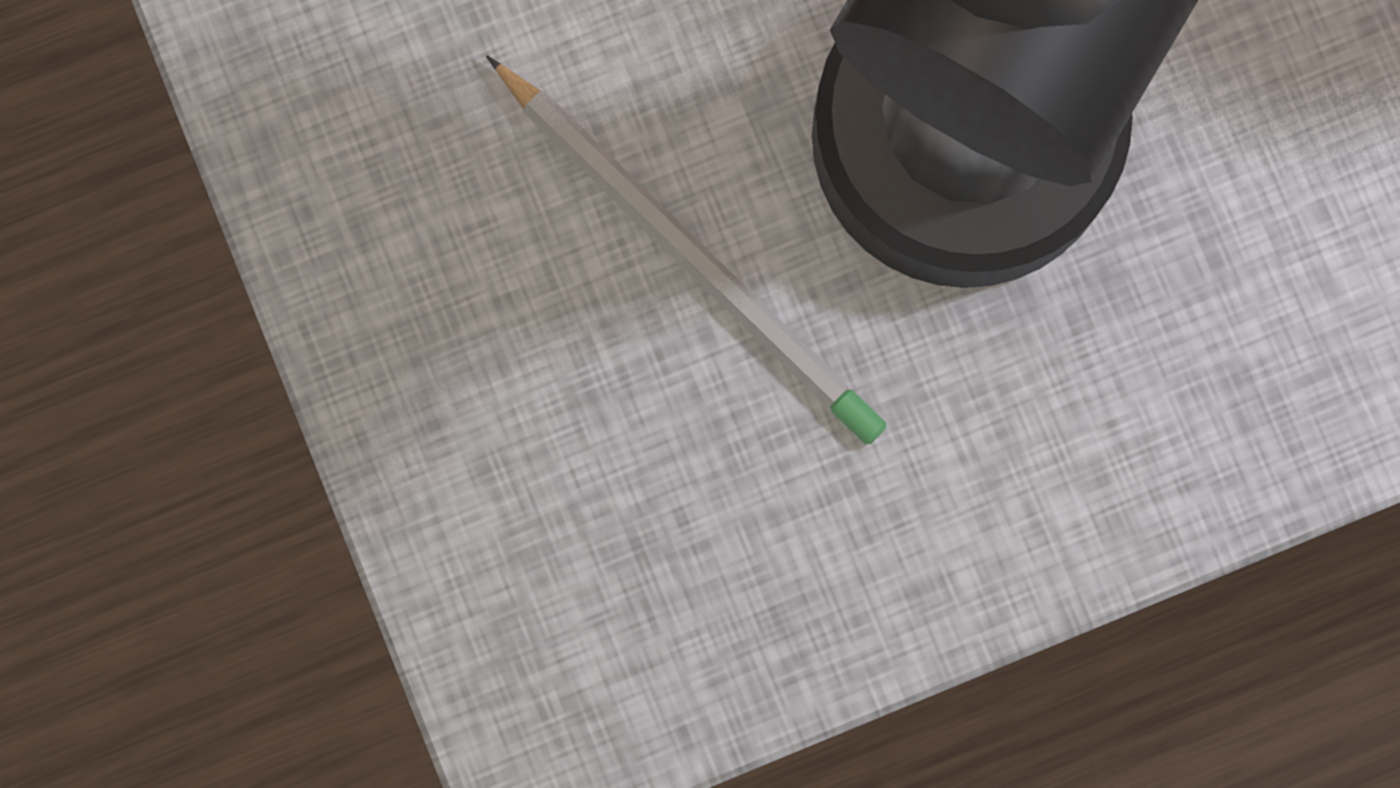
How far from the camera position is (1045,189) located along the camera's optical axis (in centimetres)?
72.7

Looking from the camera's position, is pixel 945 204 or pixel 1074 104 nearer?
pixel 1074 104

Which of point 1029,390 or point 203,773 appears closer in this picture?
point 1029,390

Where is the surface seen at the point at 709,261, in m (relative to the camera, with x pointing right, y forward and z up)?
(0.003, 0.753, 0.035)

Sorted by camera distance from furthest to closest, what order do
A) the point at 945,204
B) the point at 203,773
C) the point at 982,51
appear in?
the point at 203,773 → the point at 945,204 → the point at 982,51

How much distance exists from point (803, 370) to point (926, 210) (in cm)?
5.6

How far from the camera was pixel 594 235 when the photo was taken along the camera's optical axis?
76.1 centimetres

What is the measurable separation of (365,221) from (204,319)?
749 millimetres

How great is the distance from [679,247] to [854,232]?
0.046 metres

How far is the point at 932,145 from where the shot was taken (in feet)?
2.231

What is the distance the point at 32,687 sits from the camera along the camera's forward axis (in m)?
1.469

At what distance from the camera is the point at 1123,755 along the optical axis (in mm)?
1465

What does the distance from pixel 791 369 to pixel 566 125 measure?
8.8cm

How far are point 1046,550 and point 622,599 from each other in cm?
11.2

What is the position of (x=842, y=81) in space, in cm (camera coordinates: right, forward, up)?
(3.6, 73.0, 8.0)

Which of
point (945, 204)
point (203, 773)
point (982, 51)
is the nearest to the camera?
point (982, 51)

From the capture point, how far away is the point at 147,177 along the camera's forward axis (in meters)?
1.499

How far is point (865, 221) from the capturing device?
0.729 metres

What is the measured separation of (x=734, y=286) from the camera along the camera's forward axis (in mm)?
752

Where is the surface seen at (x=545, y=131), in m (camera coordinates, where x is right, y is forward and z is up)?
(-0.041, 0.759, 0.070)

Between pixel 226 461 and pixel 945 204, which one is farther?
pixel 226 461

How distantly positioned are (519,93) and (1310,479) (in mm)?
233

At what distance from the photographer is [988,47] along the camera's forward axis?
55.6cm
